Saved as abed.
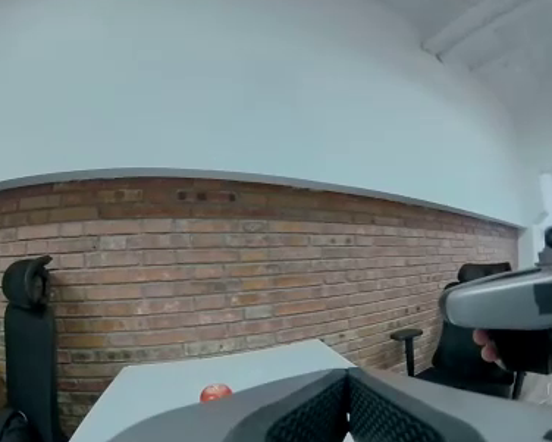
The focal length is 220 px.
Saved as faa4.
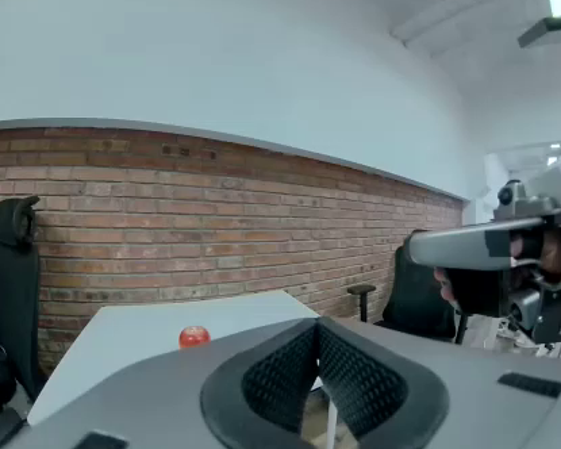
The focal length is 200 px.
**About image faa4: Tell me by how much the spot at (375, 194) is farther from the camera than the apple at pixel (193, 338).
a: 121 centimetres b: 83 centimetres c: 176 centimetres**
b

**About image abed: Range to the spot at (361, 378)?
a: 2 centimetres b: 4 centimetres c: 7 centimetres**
c

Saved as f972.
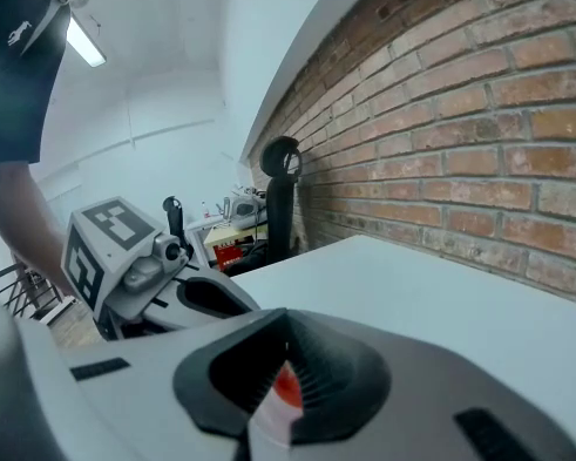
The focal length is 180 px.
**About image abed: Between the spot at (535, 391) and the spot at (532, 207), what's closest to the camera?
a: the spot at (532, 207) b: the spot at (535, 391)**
b

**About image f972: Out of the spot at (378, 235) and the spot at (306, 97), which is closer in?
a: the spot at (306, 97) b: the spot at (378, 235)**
b

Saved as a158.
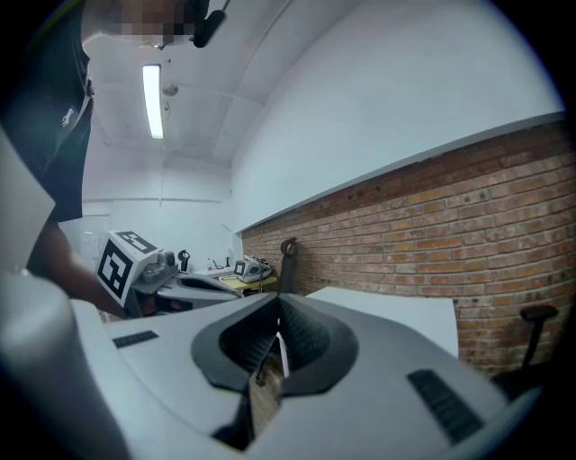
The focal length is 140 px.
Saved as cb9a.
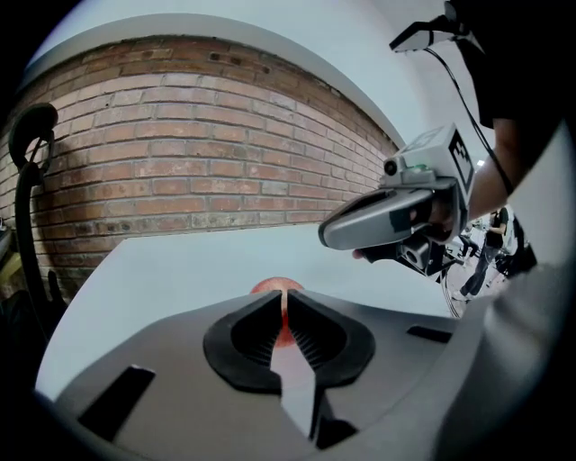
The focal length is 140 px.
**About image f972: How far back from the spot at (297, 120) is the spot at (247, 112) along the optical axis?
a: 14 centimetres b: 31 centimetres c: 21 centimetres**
b

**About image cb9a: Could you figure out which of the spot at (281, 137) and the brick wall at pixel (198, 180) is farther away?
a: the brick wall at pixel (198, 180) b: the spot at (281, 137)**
b

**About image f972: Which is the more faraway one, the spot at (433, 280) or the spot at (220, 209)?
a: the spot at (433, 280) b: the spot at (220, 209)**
b

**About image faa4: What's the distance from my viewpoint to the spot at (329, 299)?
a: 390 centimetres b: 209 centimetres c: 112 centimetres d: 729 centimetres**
c

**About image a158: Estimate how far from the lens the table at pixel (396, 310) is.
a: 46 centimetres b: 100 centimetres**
a

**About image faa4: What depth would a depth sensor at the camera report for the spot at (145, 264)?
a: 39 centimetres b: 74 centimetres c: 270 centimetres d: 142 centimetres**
b

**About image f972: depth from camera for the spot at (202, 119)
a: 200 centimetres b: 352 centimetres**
a

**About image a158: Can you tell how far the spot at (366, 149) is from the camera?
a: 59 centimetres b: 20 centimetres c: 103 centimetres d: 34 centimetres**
a

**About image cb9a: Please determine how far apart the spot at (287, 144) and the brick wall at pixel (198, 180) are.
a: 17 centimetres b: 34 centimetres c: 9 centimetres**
b

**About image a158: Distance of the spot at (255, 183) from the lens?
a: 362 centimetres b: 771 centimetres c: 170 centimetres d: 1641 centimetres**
c

